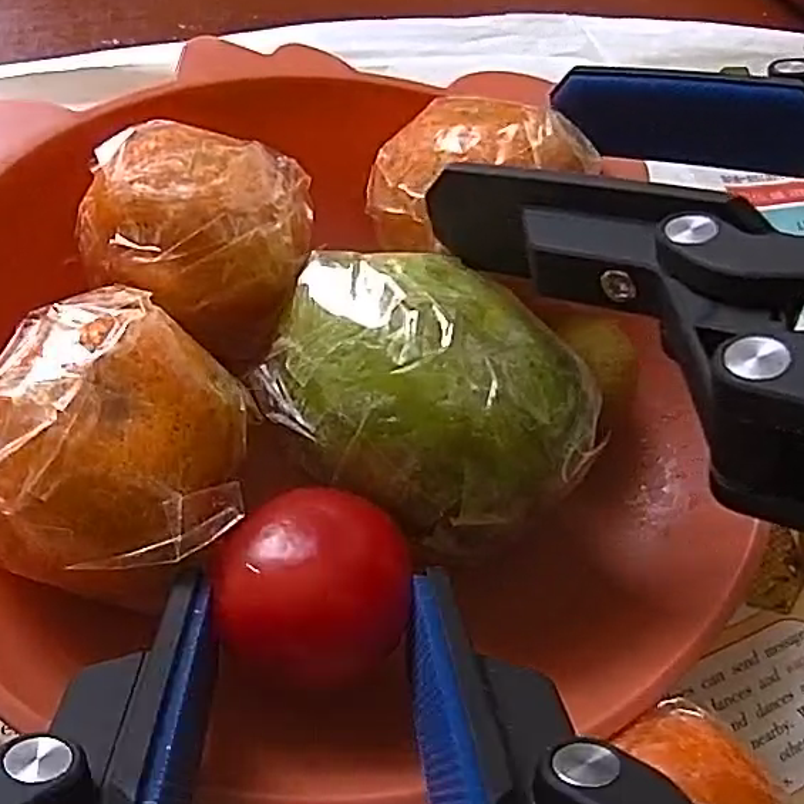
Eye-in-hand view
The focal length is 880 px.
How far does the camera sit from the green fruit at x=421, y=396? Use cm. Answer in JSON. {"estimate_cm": 12.2}
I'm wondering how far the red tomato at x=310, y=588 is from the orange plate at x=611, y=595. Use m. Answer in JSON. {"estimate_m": 0.066}
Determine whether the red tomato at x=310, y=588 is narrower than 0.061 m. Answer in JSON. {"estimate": true}
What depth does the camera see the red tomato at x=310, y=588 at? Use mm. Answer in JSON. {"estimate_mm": 112}
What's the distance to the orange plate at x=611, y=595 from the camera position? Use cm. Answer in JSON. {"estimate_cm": 14.8}
